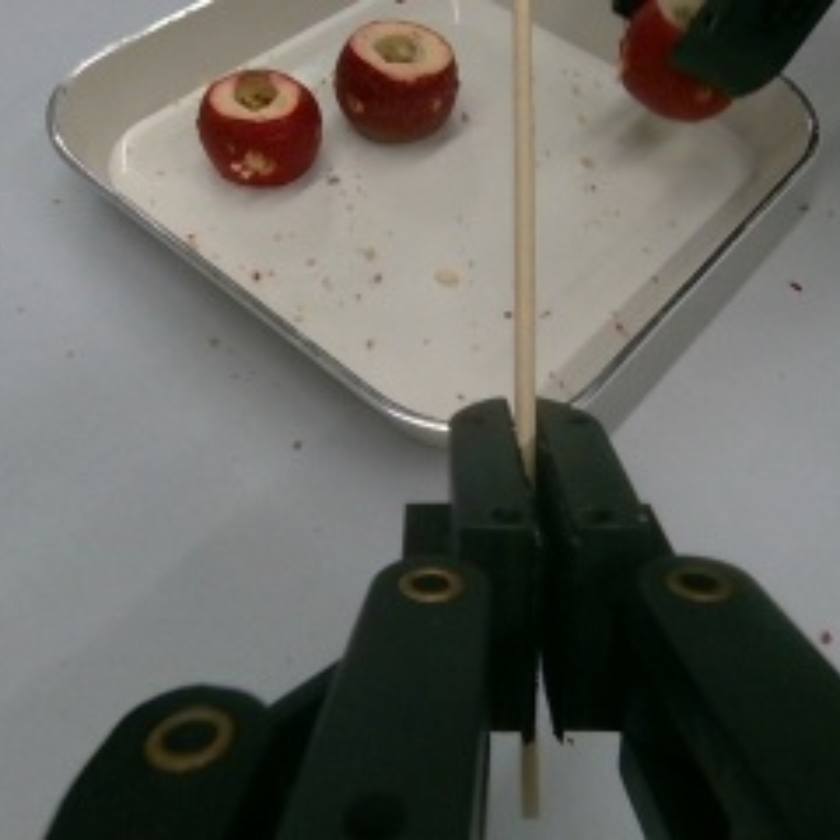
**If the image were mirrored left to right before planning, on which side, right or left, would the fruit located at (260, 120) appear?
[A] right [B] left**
[A] right

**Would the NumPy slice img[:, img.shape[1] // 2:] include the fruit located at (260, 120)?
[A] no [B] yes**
[A] no

